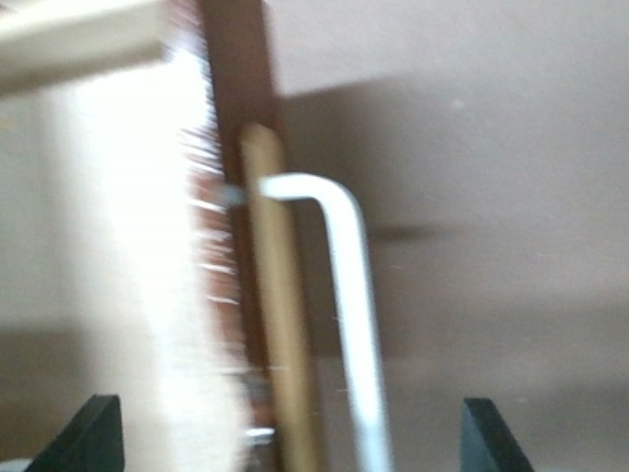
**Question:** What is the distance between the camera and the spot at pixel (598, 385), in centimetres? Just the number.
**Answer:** 33.4

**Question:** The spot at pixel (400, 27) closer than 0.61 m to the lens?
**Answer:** yes

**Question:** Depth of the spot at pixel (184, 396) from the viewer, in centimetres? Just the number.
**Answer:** 24.5

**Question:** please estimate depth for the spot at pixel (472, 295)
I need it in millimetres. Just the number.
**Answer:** 350

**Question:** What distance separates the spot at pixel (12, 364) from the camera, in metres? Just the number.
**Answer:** 0.248

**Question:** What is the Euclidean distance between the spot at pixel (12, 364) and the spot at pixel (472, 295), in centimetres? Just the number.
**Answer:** 24.8

